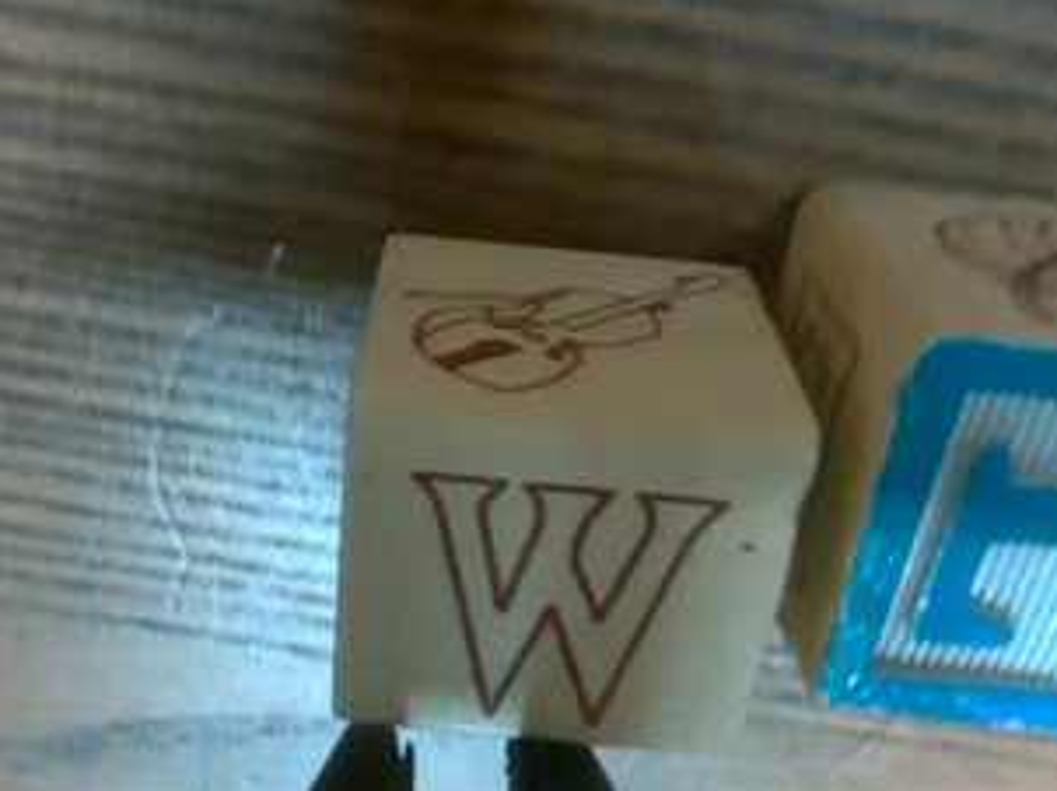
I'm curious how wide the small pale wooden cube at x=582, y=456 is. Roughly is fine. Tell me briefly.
Close to 3 cm.
